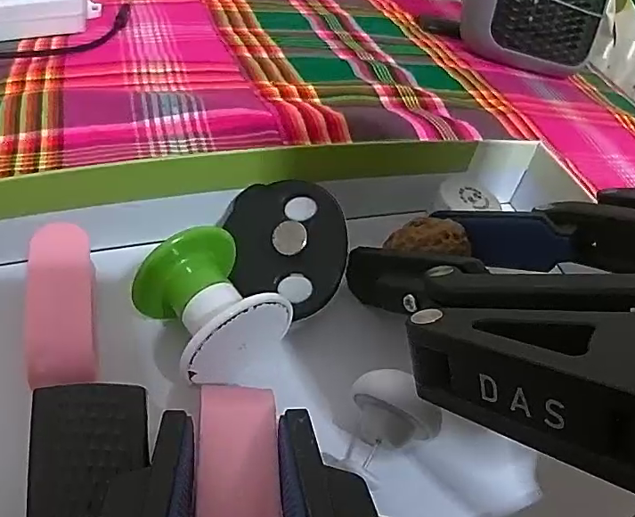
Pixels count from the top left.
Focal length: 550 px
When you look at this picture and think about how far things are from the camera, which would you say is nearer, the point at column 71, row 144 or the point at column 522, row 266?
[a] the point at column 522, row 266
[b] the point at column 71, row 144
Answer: [a] the point at column 522, row 266
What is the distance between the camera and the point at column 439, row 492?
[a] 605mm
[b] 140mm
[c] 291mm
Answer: [b] 140mm
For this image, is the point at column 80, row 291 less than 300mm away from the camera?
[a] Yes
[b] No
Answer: [a] Yes
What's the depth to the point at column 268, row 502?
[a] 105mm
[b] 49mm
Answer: [a] 105mm
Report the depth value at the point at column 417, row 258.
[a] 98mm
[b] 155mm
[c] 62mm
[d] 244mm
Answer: [b] 155mm
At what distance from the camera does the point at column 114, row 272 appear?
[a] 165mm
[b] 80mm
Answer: [a] 165mm
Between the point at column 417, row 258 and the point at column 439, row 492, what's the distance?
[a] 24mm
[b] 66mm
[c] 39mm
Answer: [b] 66mm
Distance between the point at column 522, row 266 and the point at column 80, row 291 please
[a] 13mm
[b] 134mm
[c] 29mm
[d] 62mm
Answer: [b] 134mm
